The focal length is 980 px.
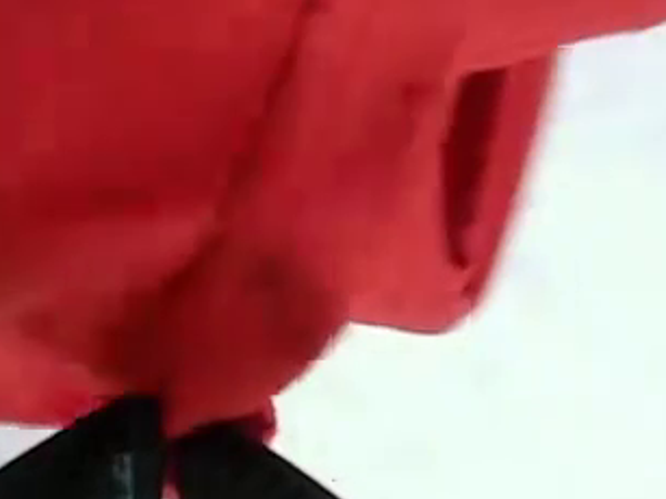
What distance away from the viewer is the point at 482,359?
0.16m

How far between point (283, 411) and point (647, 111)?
0.07 meters

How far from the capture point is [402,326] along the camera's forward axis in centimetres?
15.7

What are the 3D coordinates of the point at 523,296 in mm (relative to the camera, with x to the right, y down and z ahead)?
(30, 7, 159)

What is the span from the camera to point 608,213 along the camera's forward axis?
0.15m

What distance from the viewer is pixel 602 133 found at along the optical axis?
15.0cm

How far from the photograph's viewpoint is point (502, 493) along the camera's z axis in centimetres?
17.3

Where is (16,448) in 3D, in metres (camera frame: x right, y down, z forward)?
(-0.054, 0.034, 0.161)

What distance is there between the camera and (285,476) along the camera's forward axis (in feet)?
0.39

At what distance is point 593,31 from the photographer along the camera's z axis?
0.14 metres

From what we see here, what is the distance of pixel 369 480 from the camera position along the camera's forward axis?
17.0cm

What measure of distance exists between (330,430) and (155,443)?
45 mm

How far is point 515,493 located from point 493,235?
0.05 meters
